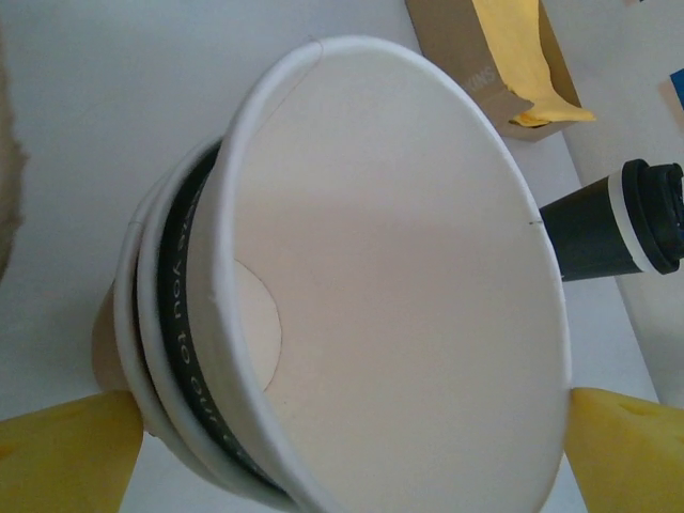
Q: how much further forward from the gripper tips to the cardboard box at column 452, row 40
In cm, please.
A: 33.0 cm
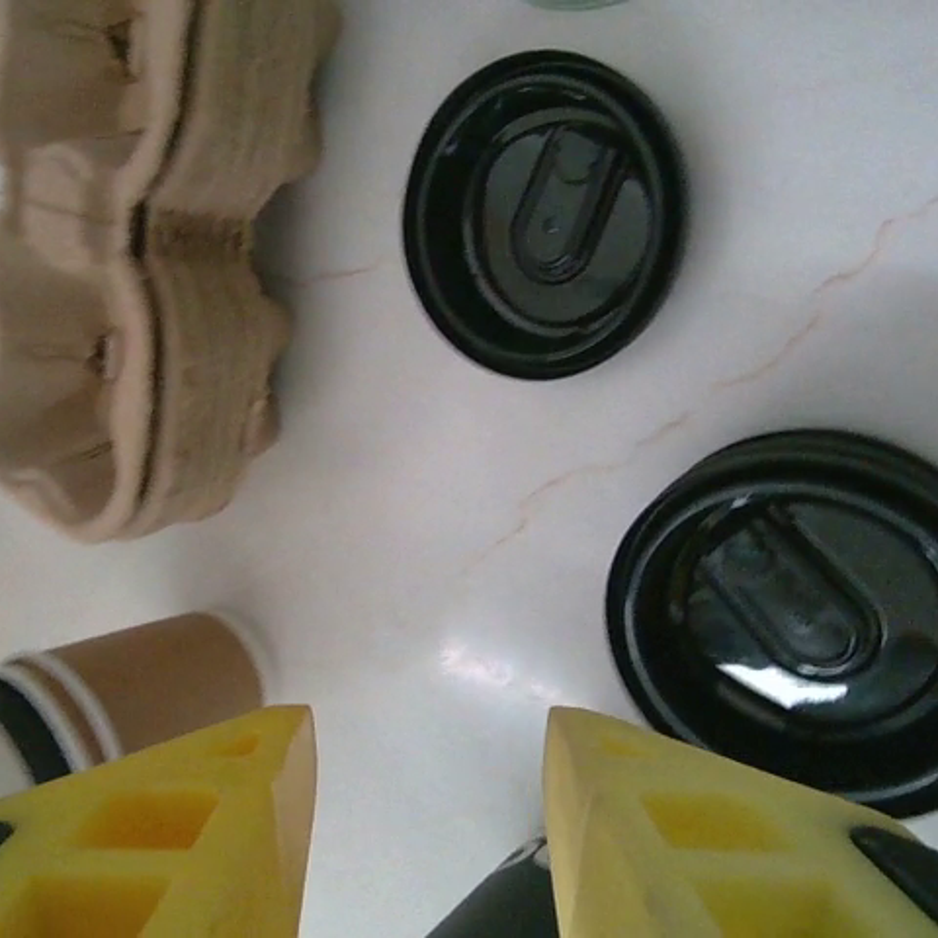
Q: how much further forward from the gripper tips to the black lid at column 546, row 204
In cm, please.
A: 17.3 cm
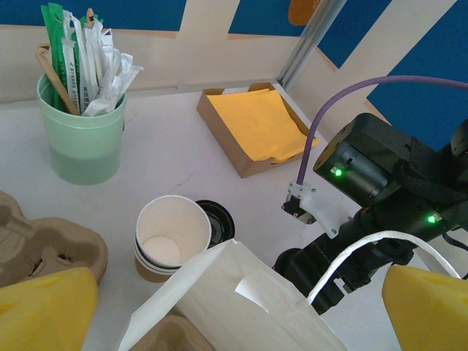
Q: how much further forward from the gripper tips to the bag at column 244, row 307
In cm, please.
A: 11.3 cm
